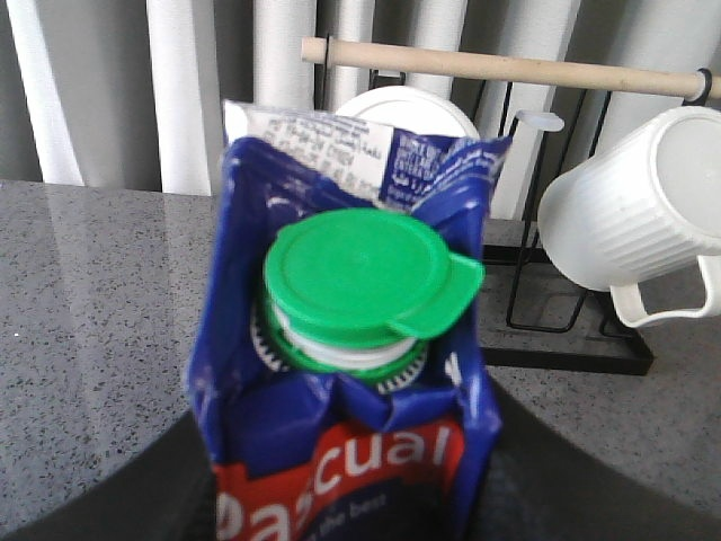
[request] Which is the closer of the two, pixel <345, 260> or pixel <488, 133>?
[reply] Pixel <345, 260> sits closer.
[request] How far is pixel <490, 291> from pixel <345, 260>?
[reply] My estimate is 0.351m.
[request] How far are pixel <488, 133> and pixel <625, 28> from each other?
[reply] Roughly 0.135m.
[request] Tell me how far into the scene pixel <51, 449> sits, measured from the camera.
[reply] The camera is 0.273m from pixel <51, 449>.
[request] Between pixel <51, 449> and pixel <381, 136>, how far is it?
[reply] About 0.263m apart.
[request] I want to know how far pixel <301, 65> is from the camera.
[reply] Approximately 0.436m.
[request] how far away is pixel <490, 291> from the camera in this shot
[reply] Roughly 0.418m.
